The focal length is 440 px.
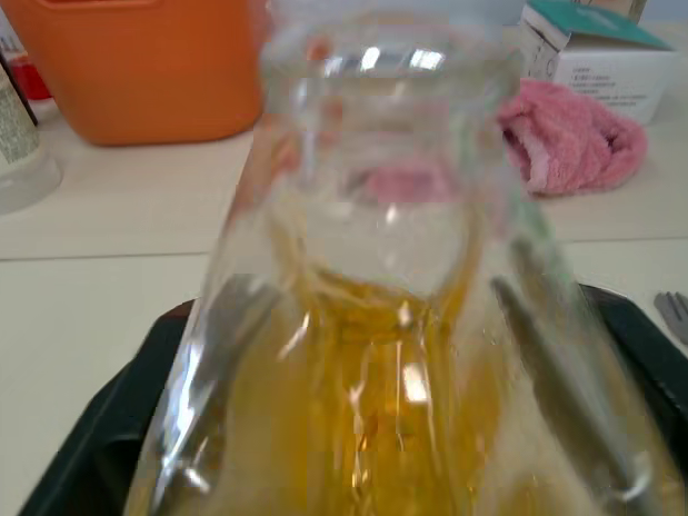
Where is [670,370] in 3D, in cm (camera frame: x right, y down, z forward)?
(4.3, 1.5, 5.9)

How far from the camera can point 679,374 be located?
0.059 m

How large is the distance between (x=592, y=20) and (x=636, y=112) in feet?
0.269

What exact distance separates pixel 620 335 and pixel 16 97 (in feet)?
1.019

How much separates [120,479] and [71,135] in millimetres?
368

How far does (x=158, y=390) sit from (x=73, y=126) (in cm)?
32.2

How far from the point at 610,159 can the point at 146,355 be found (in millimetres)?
270

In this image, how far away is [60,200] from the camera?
28.7cm

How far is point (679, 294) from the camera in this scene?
0.206 meters

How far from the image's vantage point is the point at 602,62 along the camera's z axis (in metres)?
0.293

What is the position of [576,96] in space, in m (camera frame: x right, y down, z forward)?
(0.141, -0.098, 0.269)

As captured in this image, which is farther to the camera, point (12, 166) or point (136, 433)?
point (12, 166)

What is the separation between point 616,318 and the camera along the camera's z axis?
6.7cm

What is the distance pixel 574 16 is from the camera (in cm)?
33.7

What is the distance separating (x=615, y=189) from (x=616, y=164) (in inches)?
1.21

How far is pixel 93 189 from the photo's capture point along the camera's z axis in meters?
0.295

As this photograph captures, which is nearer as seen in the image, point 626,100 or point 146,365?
point 146,365

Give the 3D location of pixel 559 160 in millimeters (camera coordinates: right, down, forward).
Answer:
(117, -53, 242)

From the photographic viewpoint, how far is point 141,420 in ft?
0.190

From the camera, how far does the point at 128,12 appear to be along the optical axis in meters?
0.253
